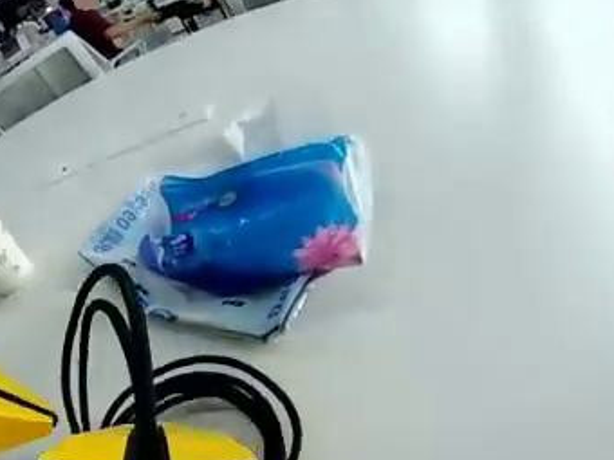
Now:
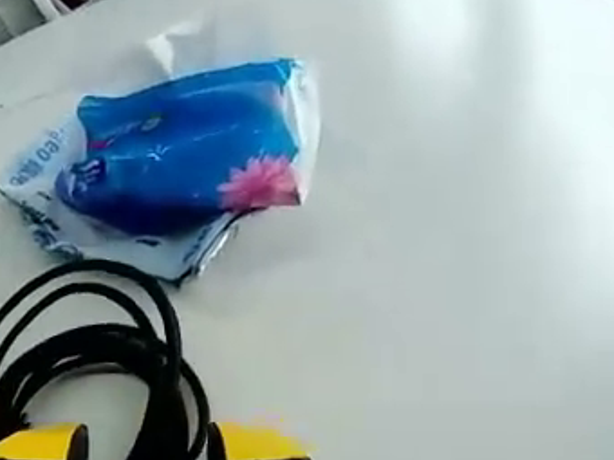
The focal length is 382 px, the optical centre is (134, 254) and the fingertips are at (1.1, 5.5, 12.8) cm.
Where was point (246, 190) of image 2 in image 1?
[317, 255]
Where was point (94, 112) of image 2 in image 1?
[175, 190]
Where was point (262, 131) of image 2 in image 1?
[326, 203]
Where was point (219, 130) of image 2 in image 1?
[289, 205]
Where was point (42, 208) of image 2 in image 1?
[130, 274]
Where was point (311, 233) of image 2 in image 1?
[374, 283]
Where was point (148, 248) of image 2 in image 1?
[235, 308]
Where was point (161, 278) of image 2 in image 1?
[250, 335]
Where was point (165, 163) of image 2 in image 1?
[245, 236]
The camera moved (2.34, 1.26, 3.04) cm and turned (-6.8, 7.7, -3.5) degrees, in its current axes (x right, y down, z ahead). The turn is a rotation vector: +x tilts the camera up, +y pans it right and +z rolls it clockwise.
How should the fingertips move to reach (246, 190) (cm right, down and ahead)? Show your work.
Same point in image 1: (317, 255)
Lens distortion: too large to triangulate
Depth by eye ≈ 17.2 cm
Right of the camera ≈ 5.2 cm
Down from the camera ≈ -3.0 cm
Offset = (right, down, depth) − fingertips = (5.2, -3.0, 17.2) − (1.1, 5.5, 12.8) = (4.1, -8.5, 4.4) cm
Would closing now pinch that exact spot? no
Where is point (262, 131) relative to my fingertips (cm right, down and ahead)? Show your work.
Same point in image 1: (326, 203)
Lens distortion: too large to triangulate
Depth by eye ≈ 16.4 cm
Right of the camera ≈ 6.0 cm
Down from the camera ≈ -5.7 cm
Offset = (right, down, depth) − fingertips = (6.0, -5.7, 16.4) − (1.1, 5.5, 12.8) = (4.9, -11.2, 3.6) cm
Would closing now pinch that exact spot? no
